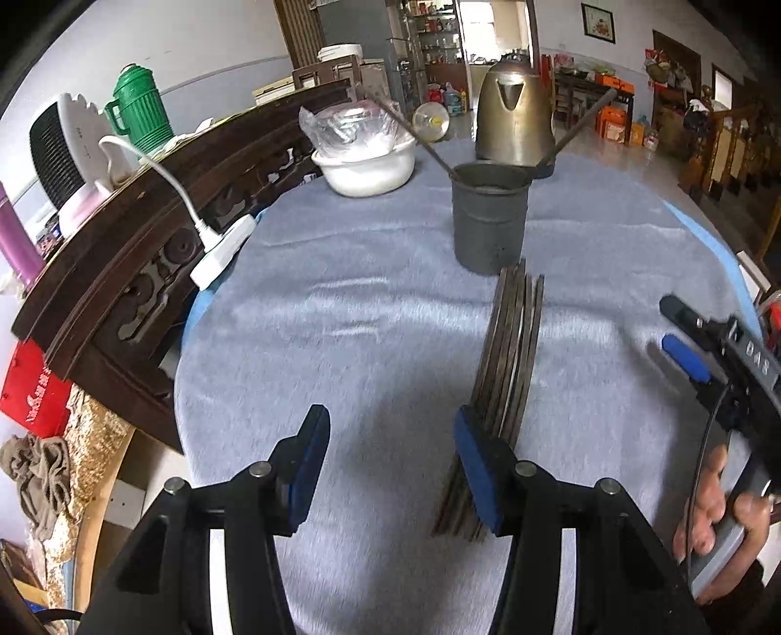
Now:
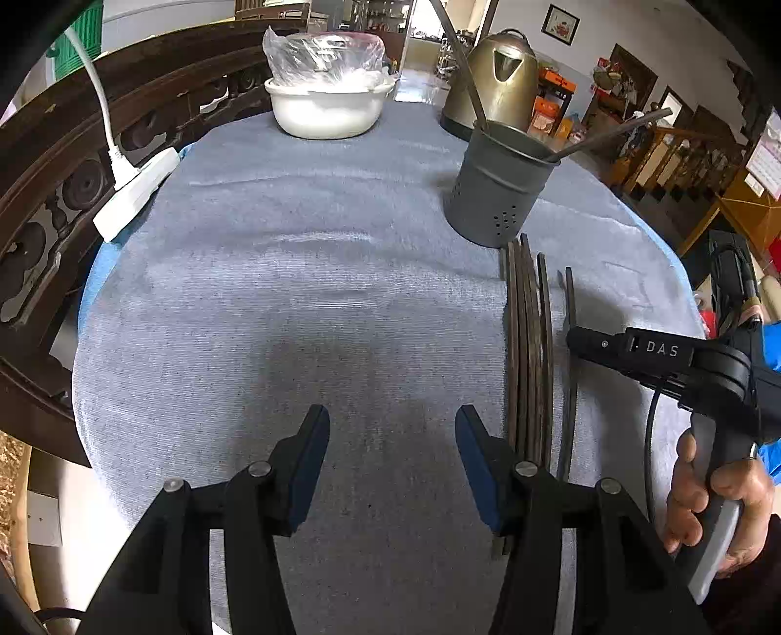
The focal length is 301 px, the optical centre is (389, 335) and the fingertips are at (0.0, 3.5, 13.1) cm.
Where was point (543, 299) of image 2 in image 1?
[534, 316]
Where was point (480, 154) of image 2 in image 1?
[458, 197]
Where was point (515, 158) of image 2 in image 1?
[481, 194]
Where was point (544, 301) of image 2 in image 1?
[534, 317]
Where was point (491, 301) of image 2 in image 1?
[475, 322]
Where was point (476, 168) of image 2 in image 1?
[461, 209]
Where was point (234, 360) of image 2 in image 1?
[282, 370]
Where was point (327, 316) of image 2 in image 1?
[344, 340]
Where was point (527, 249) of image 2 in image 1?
[523, 272]
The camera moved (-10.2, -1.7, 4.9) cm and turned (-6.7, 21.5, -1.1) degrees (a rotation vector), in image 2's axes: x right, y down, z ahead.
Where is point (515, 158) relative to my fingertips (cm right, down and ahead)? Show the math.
In image 1: (481, 194)
Lens distortion: too large to triangulate
Depth ≈ 18.2 cm
Right of the camera ≈ 9.4 cm
Down from the camera ≈ -13.3 cm
From the fingertips = (right, down, depth) − fingertips = (9.4, -13.3, 18.2) − (0.0, 3.5, 13.1) = (9.4, -16.8, 5.1) cm
Between the fingers? no
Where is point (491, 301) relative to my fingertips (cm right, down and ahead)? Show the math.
In image 1: (475, 322)
Lens distortion: small
Corrected for the turn = (475, 322) rotated by (6.7, -21.5, 1.1) degrees = (360, 288)
Disparity in x = 360 − 491 = -131 px
Pixels from centre = 360 − 389 = -29 px
Depth = (focal length × move right − pixels from centre × move ahead) ÷ disparity = (301 × (-10.2) − (-29) × 4.9) ÷ (-131) = (-3070.2 − (-142.1)) ÷ (-131) = -2928.1 ÷ (-131) = 22.4 cm
Right of the camera ≈ 7.9 cm
Down from the camera ≈ -2.7 cm
From the fingertips = (right, down, depth) − fingertips = (7.9, -2.7, 22.4) − (0.0, 3.5, 13.1) = (7.9, -6.2, 9.3) cm
Between the fingers? no
